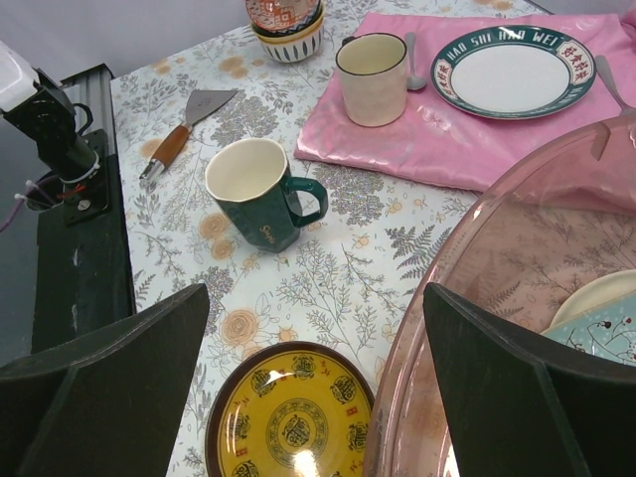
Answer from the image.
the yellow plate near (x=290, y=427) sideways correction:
left by 0.023 m
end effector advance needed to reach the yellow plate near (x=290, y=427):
0.013 m
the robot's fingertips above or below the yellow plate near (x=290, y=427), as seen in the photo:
above
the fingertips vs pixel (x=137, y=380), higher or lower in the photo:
higher
